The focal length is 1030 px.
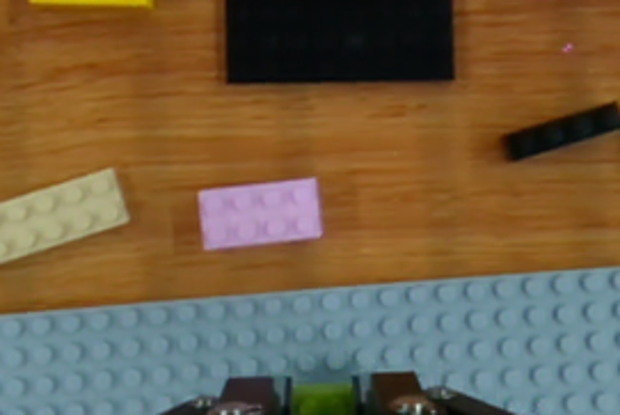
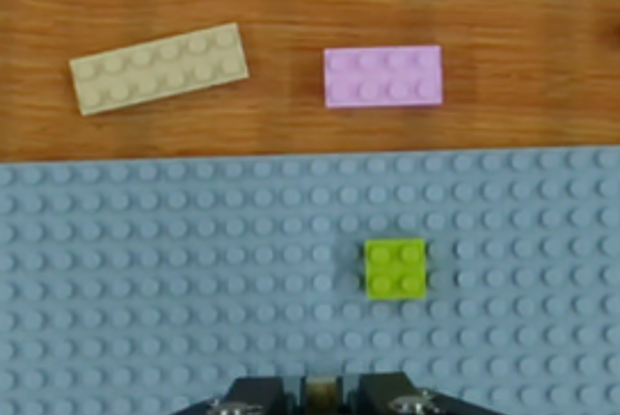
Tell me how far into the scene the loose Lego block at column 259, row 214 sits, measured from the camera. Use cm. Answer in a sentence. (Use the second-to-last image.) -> I'd say 28.2 cm.
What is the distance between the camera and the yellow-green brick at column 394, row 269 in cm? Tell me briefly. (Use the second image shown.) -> Maybe 27.8 cm.
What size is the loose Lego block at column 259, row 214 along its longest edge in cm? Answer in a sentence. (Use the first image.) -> That's around 3.3 cm.
